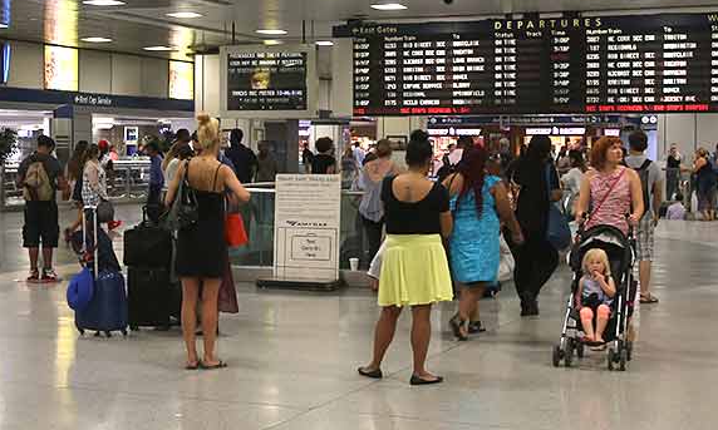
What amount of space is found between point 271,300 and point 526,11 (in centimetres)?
929

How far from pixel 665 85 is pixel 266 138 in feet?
34.6

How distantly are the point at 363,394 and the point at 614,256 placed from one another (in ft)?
7.53

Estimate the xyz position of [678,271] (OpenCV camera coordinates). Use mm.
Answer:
(3856, 686, 16955)

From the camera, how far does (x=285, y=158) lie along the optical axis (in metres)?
25.8

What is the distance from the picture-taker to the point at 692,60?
18762 mm

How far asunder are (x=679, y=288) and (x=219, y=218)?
7.35m

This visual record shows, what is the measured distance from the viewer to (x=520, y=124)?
33066 millimetres

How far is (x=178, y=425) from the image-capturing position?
286 inches

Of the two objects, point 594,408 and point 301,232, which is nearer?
point 594,408

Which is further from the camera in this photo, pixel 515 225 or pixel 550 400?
pixel 515 225

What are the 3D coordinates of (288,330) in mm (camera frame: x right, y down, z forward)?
(-579, 942, 11203)

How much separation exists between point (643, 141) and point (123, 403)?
7790mm

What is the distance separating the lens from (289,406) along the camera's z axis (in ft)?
25.8

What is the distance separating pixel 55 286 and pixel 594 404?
802 centimetres

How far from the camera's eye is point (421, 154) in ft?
28.3

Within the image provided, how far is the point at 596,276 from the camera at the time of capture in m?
9.46

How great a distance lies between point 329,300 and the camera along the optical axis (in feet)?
44.2

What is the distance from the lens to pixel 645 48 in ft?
62.2

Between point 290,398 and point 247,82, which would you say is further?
point 247,82

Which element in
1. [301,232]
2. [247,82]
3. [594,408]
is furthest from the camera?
[247,82]

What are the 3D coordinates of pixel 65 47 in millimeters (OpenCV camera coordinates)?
(-6729, -3866, 31310)

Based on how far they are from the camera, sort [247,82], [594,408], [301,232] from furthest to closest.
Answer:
[247,82]
[301,232]
[594,408]
